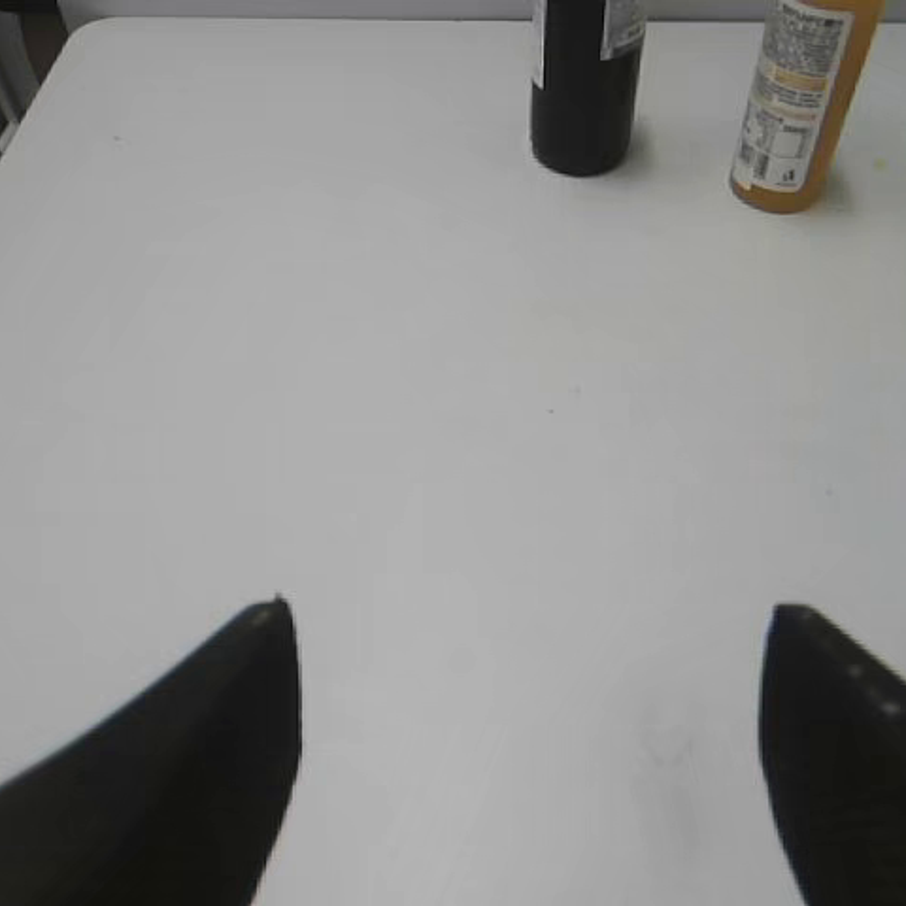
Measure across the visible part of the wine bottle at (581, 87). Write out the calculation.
Real span: about 5.9 cm
Opposite edges: (530, 86), (636, 89)
Apparent span = sqrt((636 - 530)^2 + (89 - 86)^2) = 106 px
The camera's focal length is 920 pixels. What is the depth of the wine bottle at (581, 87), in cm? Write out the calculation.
Depth = focal length * real span / apparent span = 920 * 5.9 / 106 = 51.2 cm
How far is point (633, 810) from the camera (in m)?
0.322
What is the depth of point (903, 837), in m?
0.081
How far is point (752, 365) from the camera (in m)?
0.457
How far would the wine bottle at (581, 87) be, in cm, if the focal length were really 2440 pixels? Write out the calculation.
Depth = focal length * real span / apparent span = 2440 * 5.9 / 106 = 135.8 cm
